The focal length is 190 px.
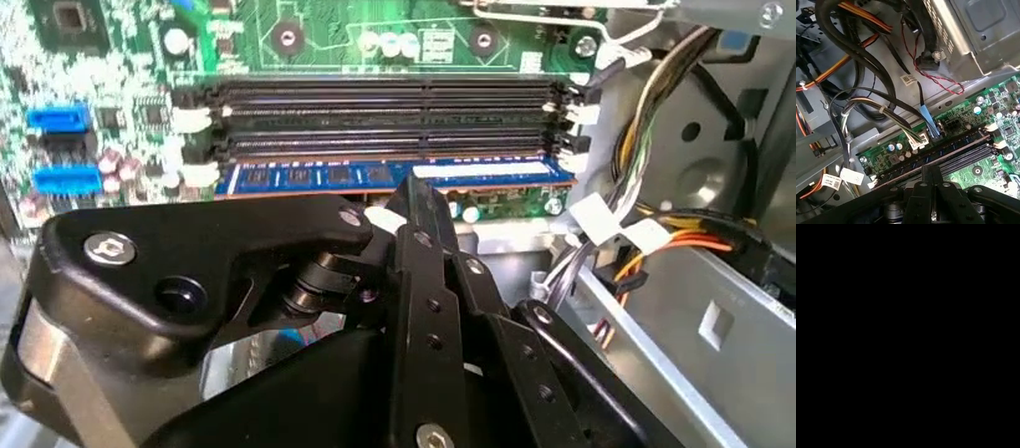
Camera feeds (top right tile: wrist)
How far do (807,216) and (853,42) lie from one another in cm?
24.8

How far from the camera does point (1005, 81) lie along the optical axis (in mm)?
192

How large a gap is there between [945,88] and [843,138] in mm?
126

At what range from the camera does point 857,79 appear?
19.5cm

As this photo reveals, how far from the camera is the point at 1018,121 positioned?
19.5 centimetres

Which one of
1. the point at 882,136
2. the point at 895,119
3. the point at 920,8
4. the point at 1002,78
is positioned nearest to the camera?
the point at 920,8

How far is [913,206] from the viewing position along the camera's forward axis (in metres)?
0.085

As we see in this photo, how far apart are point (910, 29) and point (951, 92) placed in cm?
8.2

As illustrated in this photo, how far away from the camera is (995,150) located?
0.618 feet

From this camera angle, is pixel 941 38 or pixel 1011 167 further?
pixel 1011 167

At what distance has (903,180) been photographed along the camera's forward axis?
198 mm

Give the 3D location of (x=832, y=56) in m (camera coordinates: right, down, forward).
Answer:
(-0.094, -0.069, 0.236)

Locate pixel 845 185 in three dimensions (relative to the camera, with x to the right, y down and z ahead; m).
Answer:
(-0.077, 0.091, 0.231)

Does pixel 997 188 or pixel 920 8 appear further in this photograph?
pixel 997 188

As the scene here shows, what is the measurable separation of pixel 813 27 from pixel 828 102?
0.301 feet

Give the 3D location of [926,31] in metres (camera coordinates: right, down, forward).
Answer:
(0.012, -0.055, 0.124)

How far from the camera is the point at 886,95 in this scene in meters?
0.172

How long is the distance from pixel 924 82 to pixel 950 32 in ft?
0.480

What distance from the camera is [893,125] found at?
9.13 inches

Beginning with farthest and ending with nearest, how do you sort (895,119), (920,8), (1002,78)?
(1002,78)
(895,119)
(920,8)

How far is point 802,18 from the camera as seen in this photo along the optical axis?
0.613 feet

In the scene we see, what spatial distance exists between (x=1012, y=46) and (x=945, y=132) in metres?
0.121
